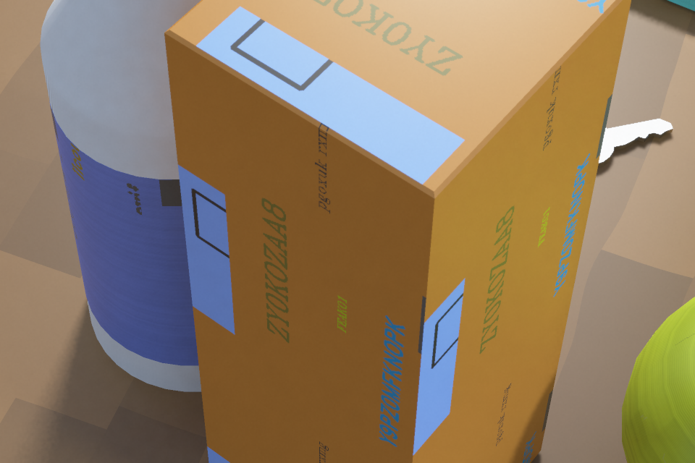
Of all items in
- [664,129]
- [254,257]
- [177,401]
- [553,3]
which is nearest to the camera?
[553,3]

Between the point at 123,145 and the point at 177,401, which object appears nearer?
the point at 123,145

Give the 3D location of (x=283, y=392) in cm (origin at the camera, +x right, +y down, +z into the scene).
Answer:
(-1.6, 4.0, 44.4)

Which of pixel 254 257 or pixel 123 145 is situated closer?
pixel 254 257

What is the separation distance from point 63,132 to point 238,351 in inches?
2.97

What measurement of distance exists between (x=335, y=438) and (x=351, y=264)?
0.08m

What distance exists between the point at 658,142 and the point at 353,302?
240mm

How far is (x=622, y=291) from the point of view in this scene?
1.855ft

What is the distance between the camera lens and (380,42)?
0.36m

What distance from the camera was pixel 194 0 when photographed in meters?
0.43

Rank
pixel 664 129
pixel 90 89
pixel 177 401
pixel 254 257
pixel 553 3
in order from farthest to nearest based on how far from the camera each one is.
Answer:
pixel 664 129, pixel 177 401, pixel 90 89, pixel 254 257, pixel 553 3

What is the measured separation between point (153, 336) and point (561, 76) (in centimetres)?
19.5

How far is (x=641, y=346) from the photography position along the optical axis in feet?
1.81

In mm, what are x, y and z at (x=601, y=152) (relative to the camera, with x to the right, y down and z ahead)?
(84, -26, 594)

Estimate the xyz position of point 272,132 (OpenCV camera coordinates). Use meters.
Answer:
(-0.015, -0.020, 0.362)

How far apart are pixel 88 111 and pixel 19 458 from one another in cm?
13.0

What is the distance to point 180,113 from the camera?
0.38m

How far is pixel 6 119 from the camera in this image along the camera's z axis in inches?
23.76

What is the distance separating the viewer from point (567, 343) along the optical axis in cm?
55.4

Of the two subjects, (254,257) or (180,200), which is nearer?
(254,257)

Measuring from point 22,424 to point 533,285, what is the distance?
0.18 meters

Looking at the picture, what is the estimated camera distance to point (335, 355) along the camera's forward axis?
41.1cm

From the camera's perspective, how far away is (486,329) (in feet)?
1.36
